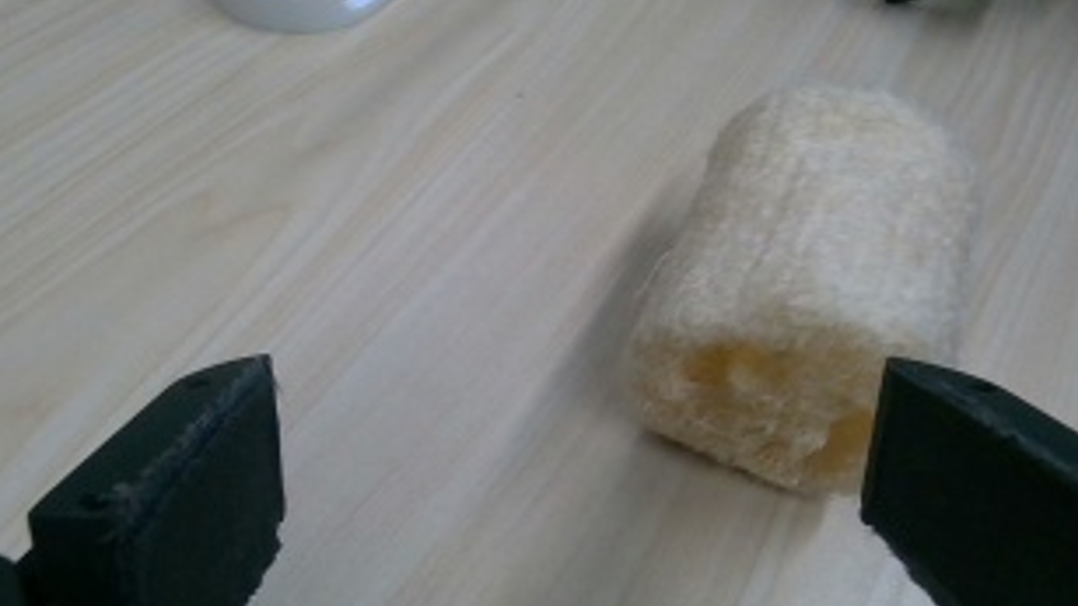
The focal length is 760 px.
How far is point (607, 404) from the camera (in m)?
0.186
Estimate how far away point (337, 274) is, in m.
0.203
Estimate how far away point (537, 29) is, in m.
0.272
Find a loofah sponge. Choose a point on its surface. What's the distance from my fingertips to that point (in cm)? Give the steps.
Where the fingertips would meet: at (572, 401), depth ~ 11.4 cm
Loofah sponge: at (810, 278), depth ~ 13.6 cm
Forward = object depth - fingertip depth = 13.6 - 11.4 = 2.2 cm
Right of the fingertips ~ 4.5 cm
Down from the fingertips ~ -2.0 cm
Straight-line distance = sqrt(forward**2 + right**2 + down**2) = sqrt(2.2**2 + 4.5**2 + (-2.0)**2) = 5.4 cm
